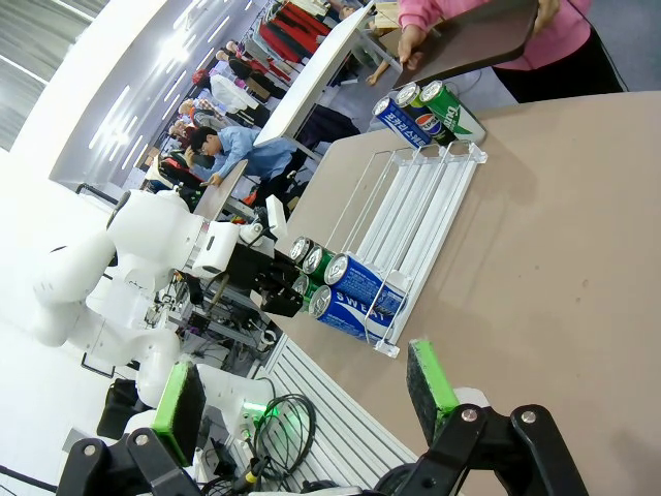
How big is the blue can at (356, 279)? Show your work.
Real span ≈ 13.6 cm
Opposite edges: (329, 264), (402, 306)
Span in the image = sqrt((402 - 329)^2 + (306 - 264)^2) = 84 px
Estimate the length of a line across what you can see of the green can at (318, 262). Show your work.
Real span ≈ 5.3 cm
Opposite edges: (311, 277), (326, 249)
Span in the image = sqrt((326 - 311)^2 + (277 - 249)^2) = 32 px
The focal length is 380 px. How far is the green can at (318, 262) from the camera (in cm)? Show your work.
Depth = focal length * real span / span in the image = 380 * 5.3 / 32 = 62.9 cm
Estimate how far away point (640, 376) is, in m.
0.269
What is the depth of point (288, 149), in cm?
278.8
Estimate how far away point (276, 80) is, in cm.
505.0
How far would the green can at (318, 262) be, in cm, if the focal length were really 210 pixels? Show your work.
Depth = focal length * real span / span in the image = 210 * 5.3 / 32 = 34.8 cm
